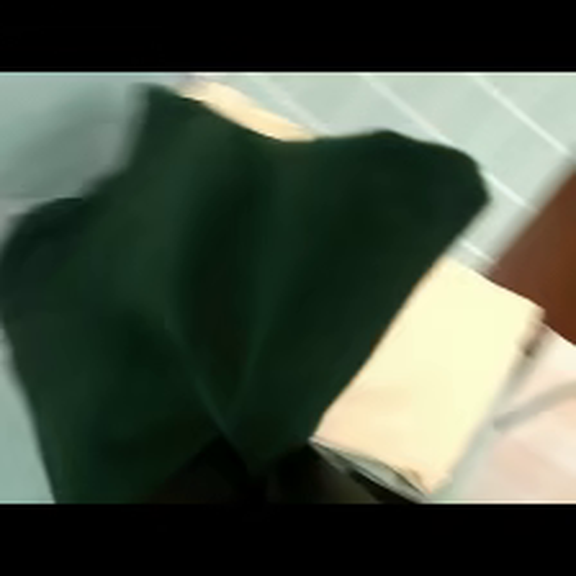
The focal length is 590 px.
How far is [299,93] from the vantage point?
1.541 ft

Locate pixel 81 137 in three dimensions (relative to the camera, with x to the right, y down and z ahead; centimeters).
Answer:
(-13.4, -14.5, 46.9)

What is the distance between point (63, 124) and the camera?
0.466 meters

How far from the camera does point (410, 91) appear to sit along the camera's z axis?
1.559ft

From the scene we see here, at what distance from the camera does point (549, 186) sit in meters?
0.492

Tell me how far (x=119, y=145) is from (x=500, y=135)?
1.015 ft

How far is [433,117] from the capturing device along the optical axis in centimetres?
47.9

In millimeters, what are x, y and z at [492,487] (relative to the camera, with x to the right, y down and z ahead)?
(212, 147, 518)

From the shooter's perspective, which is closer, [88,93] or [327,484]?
[327,484]

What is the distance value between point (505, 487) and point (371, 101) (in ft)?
1.147

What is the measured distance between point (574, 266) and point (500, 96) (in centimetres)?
15.5

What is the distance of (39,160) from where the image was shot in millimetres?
469

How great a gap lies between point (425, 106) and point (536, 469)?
326 mm

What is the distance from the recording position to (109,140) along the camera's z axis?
470 mm

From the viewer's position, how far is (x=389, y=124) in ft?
1.566

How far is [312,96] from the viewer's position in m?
0.470

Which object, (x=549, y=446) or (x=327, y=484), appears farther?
(x=549, y=446)

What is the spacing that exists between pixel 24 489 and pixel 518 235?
0.461 m

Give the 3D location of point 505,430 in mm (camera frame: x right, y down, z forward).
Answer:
(222, 96, 513)
